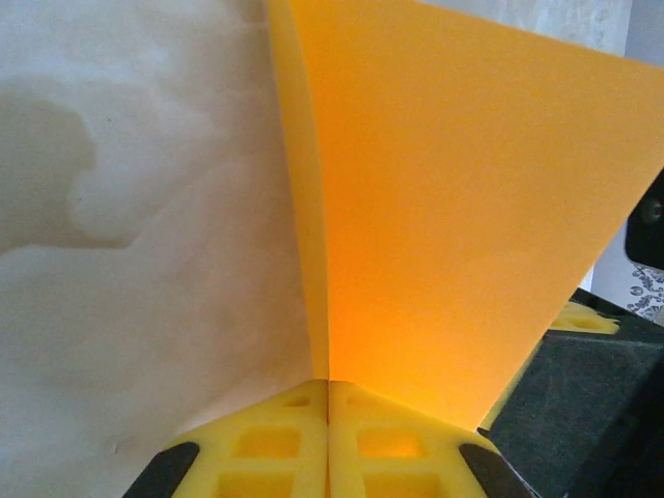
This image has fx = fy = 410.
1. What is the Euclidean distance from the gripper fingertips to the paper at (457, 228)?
0.051 metres
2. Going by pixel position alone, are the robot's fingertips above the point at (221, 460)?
yes
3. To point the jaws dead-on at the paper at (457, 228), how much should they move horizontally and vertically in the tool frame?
right 0.031 metres / up 0.033 metres
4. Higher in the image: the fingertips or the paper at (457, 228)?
the paper at (457, 228)
